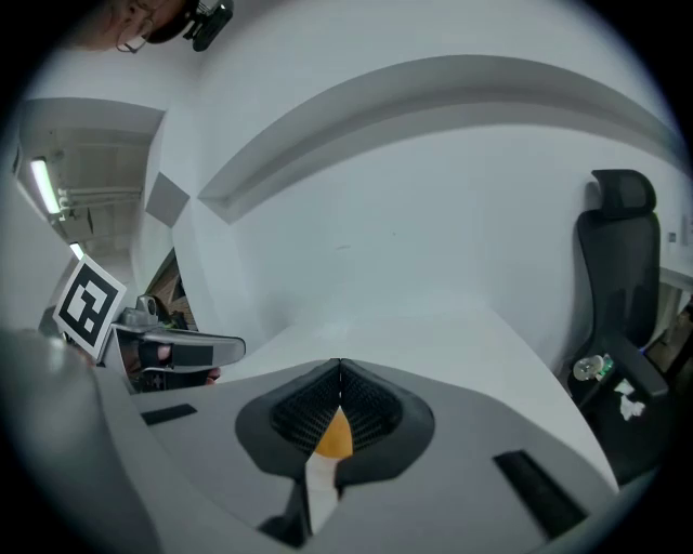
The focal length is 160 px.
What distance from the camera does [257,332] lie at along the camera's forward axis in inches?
30.30

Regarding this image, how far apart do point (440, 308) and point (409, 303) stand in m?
0.101

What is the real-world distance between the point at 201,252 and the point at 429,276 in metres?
0.907

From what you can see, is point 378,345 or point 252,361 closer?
point 378,345

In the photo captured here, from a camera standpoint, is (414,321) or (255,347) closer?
(414,321)

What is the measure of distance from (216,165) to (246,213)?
25.2 centimetres

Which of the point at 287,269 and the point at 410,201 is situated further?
the point at 287,269

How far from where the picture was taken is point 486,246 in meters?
0.391

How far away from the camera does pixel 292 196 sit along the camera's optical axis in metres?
0.566

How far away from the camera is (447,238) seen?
1.407ft

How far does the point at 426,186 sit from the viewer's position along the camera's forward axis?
0.415 m

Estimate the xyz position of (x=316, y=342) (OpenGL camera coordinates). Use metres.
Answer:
(-0.098, -0.221, -0.528)

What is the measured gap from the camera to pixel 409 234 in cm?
46.4

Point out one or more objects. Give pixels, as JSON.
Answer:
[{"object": "food", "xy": [336, 434]}]

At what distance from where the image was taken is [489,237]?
0.383 metres

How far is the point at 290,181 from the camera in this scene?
55.5 centimetres

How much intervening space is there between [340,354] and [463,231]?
1.648 ft

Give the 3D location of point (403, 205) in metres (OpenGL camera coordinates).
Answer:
(0.173, 0.216, -0.451)
